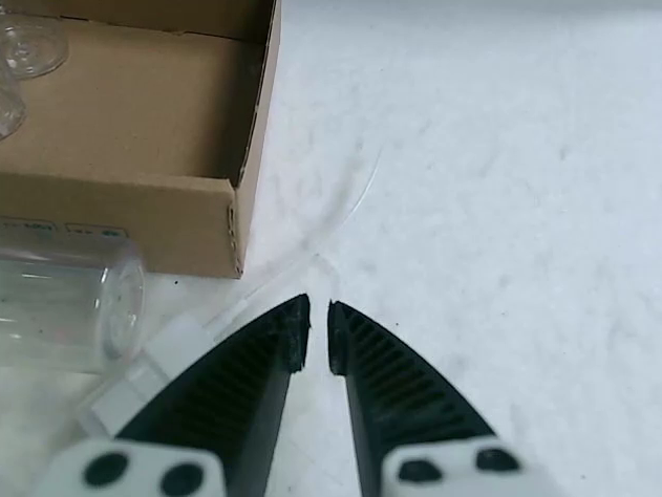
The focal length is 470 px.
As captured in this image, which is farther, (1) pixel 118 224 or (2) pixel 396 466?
(1) pixel 118 224

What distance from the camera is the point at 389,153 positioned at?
9.01 inches

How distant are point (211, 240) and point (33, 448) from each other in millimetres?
82

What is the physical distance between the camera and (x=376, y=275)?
19.1 centimetres

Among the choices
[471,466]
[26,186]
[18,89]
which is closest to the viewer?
[471,466]

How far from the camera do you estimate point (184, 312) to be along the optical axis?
0.173 m

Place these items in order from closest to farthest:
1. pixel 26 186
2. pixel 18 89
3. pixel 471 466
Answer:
pixel 471 466
pixel 26 186
pixel 18 89

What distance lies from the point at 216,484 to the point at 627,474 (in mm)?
154

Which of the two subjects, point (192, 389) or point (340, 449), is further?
point (340, 449)

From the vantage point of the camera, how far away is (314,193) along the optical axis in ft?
0.690

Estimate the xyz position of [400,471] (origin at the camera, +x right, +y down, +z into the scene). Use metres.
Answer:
(0.011, 0.034, 0.072)

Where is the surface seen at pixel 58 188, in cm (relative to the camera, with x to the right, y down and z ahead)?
(-7.6, -1.7, 13.4)

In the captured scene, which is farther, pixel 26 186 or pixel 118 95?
pixel 118 95

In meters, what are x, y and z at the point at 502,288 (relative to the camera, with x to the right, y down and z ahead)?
(0.071, 0.017, 0.194)

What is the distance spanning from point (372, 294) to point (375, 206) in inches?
1.74

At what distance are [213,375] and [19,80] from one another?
0.203 m

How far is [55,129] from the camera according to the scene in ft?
0.698

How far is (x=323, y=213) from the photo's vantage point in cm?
20.5

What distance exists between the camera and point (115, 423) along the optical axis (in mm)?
139

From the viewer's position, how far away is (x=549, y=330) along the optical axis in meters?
0.186

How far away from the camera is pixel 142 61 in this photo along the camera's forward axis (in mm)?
242

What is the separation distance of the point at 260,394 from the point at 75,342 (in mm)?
73

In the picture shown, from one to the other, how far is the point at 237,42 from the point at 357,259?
145 millimetres
